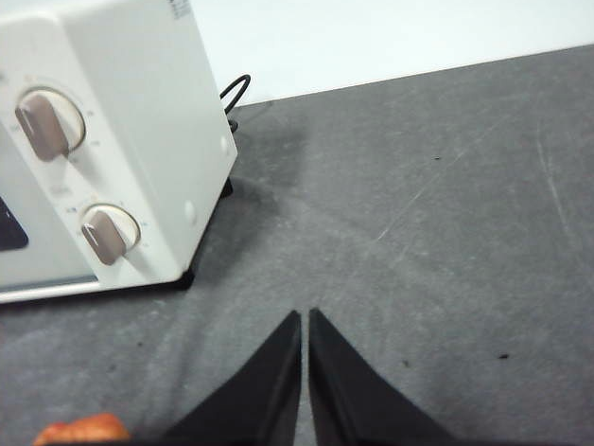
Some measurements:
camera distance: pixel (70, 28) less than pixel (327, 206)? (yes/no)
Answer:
yes
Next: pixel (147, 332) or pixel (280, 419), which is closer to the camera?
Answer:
pixel (280, 419)
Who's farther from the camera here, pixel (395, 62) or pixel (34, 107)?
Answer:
pixel (395, 62)
